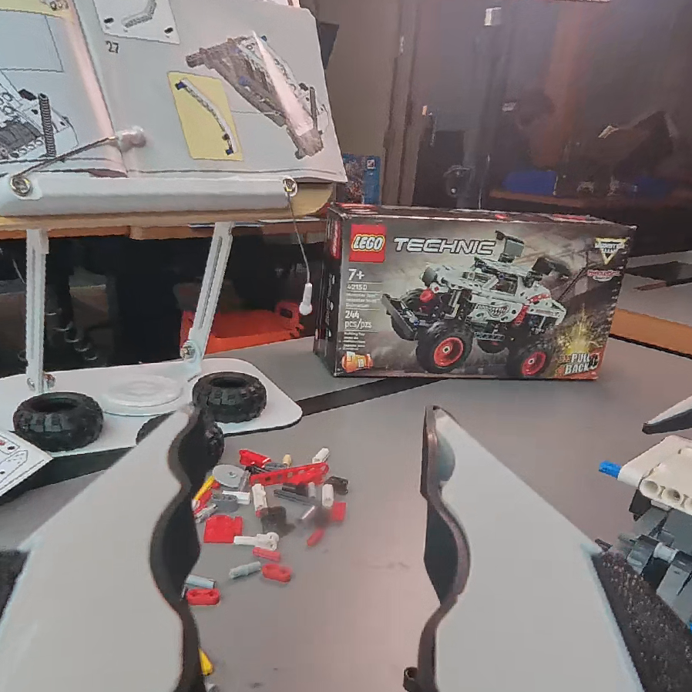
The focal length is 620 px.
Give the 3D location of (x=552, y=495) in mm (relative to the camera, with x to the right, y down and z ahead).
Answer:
(135, 102, 401)

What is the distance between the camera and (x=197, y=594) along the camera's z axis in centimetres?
27.2

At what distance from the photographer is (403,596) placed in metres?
0.29

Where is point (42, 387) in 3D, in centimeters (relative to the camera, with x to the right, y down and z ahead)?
(-22.4, 3.5, 45.3)

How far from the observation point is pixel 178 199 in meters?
0.42

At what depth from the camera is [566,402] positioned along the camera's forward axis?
570mm

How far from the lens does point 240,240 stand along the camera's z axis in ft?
7.30

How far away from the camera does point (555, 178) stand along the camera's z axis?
3.29 metres

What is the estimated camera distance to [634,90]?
4.44 meters

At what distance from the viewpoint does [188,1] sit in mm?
471

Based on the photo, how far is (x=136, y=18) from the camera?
0.44 metres
